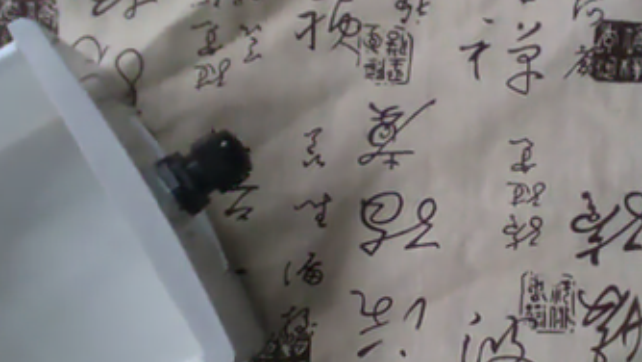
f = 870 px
[request] depth of point (569, 139)
[reply] 0.438 meters
[request] Estimate the true distance between point (596, 224) and point (456, 164).
[reply] 0.078 meters
[request] Could you estimate how far point (489, 253) is from the camera?
[reply] 0.436 meters
[request] What depth does the camera see point (596, 224) at?
[reply] 0.430 meters
[request] depth of point (395, 62)
[reply] 0.451 meters
[request] Can you tell how far point (575, 193) is from the camera?
[reply] 0.434 meters
[request] How far does the camera sit from point (464, 341)?
[reply] 0.433 meters
